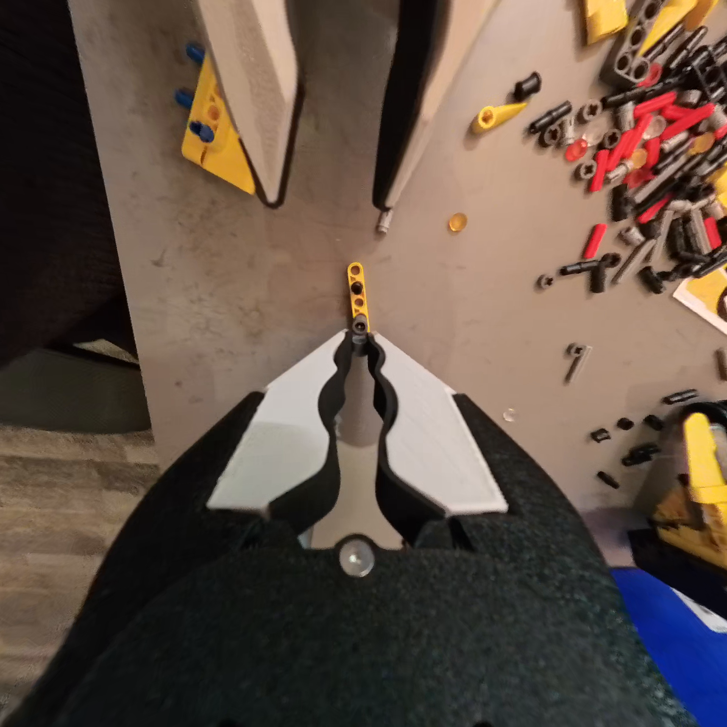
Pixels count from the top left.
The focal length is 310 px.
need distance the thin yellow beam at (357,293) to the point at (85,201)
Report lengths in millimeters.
138
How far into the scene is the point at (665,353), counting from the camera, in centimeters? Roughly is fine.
18
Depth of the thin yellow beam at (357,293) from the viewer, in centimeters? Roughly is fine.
16
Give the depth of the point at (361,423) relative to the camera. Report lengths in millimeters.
192
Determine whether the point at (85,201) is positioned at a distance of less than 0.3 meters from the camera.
Yes
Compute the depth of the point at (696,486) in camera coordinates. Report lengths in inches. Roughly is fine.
7
